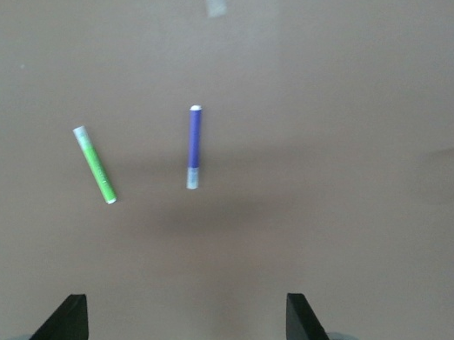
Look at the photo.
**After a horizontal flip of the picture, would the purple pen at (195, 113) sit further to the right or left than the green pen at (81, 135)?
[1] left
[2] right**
[1] left

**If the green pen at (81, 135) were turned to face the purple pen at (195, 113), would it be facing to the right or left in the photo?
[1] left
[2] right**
[2] right

